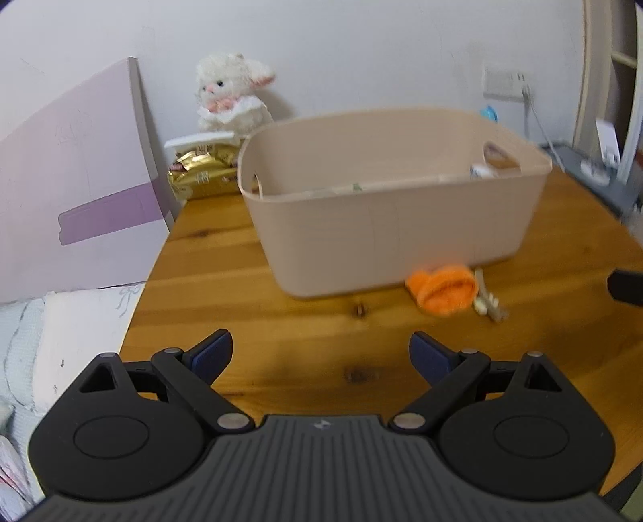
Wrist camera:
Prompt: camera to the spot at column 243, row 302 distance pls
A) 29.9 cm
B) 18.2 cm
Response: A) 29.9 cm

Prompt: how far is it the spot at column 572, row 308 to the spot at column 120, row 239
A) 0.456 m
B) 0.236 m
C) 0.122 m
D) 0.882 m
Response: D) 0.882 m

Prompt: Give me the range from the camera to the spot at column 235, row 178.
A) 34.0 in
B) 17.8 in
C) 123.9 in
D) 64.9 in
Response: B) 17.8 in

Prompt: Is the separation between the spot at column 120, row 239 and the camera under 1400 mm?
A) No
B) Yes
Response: B) Yes

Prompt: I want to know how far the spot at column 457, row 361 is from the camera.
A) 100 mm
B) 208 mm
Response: A) 100 mm

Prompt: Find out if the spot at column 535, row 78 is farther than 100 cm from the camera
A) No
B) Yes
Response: A) No

